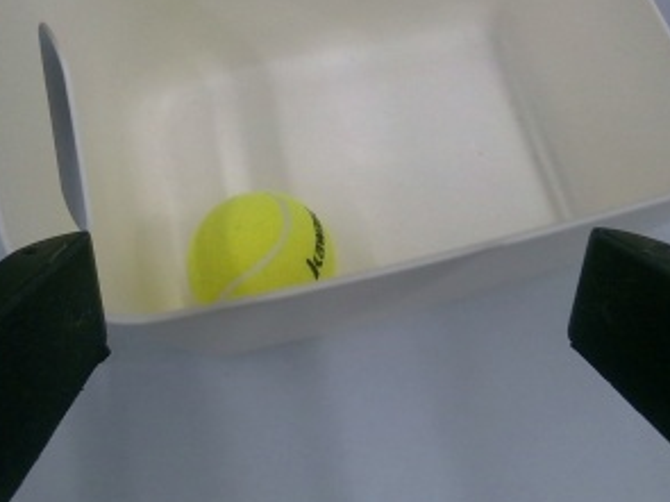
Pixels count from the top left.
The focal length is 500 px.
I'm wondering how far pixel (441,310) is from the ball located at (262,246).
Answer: 0.113 m
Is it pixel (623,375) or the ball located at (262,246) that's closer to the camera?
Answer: pixel (623,375)
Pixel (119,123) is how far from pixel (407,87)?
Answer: 0.167 m
